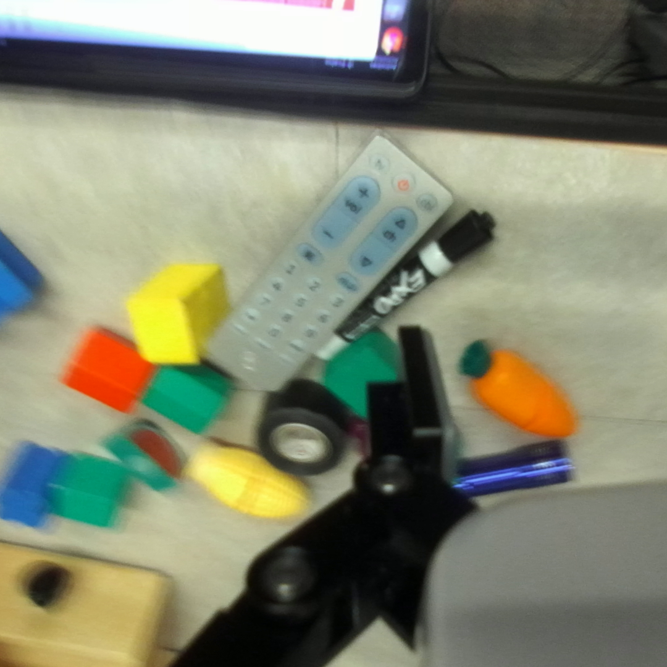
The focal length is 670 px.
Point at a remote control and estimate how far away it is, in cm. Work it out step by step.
Position in the image: (386, 200)
Edge pixels: (288, 242), (359, 301)
Span in the image = sqrt((359 - 288)^2 + (301 - 242)^2) = 92 px
Real span: about 4.7 cm
Distance = focal length * real span / span in the image = 670 * 4.7 / 92 = 34.2 cm
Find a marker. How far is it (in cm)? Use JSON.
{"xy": [469, 234], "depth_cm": 32.4}
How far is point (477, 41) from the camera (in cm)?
29.5
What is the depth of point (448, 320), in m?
0.371
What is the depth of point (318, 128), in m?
0.313
